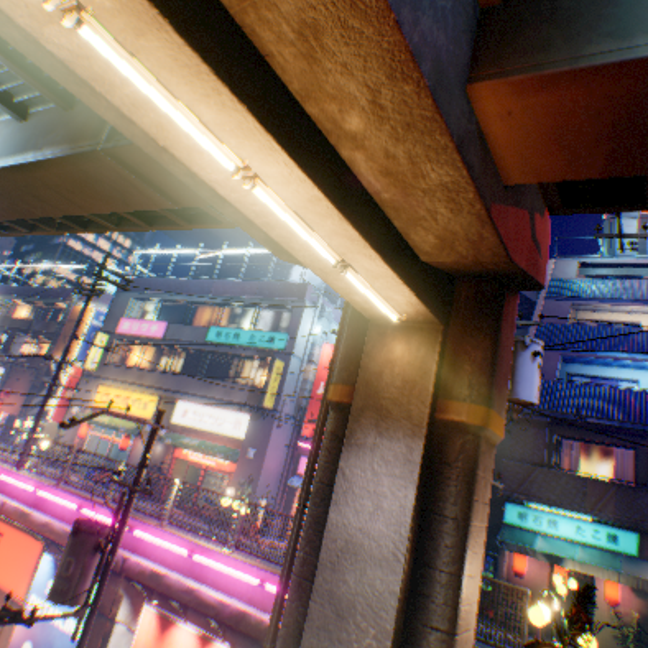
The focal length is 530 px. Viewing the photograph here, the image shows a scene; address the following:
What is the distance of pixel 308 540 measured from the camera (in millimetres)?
10144

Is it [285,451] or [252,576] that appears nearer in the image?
[252,576]

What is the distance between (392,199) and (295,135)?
201 cm

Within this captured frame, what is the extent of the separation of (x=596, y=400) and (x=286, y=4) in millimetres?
19780

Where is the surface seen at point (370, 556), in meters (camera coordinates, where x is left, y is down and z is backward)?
(-0.77, 3.73, -9.09)

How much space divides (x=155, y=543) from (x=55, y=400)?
2976cm

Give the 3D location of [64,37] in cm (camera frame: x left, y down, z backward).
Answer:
(230, -257, -444)

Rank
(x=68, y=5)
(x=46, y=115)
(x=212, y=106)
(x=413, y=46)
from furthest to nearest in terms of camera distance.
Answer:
(x=46, y=115)
(x=212, y=106)
(x=413, y=46)
(x=68, y=5)

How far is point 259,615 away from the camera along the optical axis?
12419mm

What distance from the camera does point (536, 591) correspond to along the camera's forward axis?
20.2 m

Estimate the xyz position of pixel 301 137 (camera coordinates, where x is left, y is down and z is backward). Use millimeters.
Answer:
(242, -2084, -5621)

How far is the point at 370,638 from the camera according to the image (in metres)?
8.69

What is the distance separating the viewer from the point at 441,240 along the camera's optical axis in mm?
7885

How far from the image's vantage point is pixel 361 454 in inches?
384

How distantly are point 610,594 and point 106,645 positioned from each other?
51.2ft

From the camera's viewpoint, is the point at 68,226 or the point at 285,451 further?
the point at 285,451

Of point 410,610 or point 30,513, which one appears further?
point 30,513

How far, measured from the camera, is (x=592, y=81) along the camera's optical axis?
533cm

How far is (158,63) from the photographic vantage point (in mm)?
4490

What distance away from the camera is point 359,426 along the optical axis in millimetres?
9940

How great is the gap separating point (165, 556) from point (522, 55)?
14.5 meters

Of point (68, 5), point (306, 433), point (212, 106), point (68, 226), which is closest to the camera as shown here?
point (68, 5)

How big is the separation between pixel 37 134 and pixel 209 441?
20583 mm
